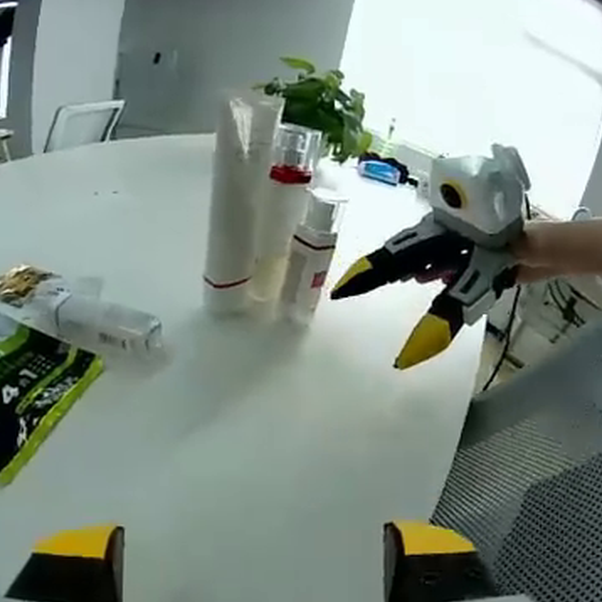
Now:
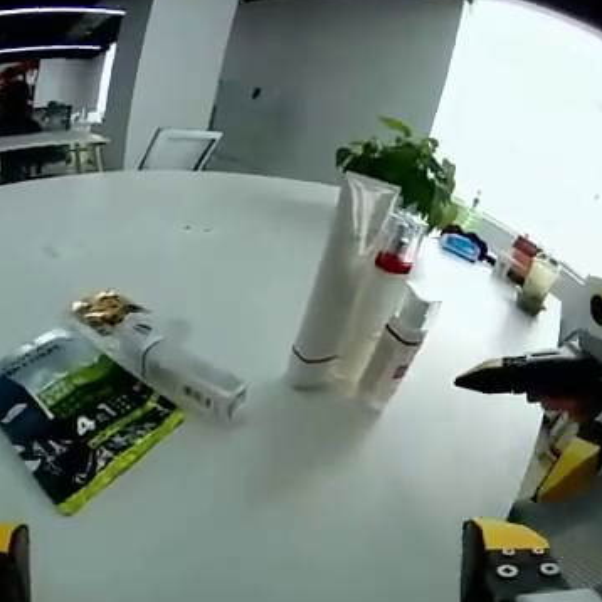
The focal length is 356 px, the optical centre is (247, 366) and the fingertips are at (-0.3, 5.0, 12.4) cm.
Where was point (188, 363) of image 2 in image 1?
[97, 310]
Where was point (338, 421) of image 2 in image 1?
[265, 340]
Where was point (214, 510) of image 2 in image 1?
[146, 451]
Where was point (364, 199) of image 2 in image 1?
[244, 113]
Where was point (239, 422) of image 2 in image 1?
[162, 359]
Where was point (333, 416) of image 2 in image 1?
[259, 336]
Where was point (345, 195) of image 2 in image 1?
[225, 112]
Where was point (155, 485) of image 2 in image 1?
[84, 438]
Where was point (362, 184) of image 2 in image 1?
[241, 99]
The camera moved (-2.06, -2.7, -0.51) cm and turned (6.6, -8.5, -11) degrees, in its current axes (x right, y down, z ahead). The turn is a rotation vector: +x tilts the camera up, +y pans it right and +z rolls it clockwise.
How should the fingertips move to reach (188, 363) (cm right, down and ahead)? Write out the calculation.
In image 1: (97, 310)
Lens distortion: too large to triangulate
Estimated depth ≈ 27.3 cm
Right of the camera = (x - centre x) * depth / focal length = (188 - 247) * 27.3 / 356 = -4.5 cm
Down from the camera = (y - centre y) * depth / focal length = (363 - 366) * 27.3 / 356 = -0.2 cm
Offset = (right, down, depth) - fingertips = (-4.5, -0.2, 27.3) - (-0.3, 5.0, 12.4) = (-4.2, -5.2, 14.9) cm
Between the fingers? no
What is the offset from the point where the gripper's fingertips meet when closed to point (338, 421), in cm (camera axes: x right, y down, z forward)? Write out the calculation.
In image 1: (265, 340)
Lens distortion: small
Without the rotation = (265, 340) rotated by (-6.6, 8.5, 11) degrees = (319, 390)
Disparity in y = 390 - 421 = -31 px
Pixels from centre = 390 - 366 = 24 px
Depth = (focal length * move down - pixels from centre * move ahead) / disparity = (356 * (-2.7) - 24 * (-0.51)) / (-31) = (-961.2 - (-12.24)) / (-31) = -948.96 / (-31) = 30.6 cm
Right of the camera ≈ 8.1 cm
Down from the camera ≈ 4.8 cm
Offset = (right, down, depth) - fingertips = (8.1, 4.8, 30.6) - (-0.3, 5.0, 12.4) = (8.4, -0.2, 18.2) cm
Between the fingers? no
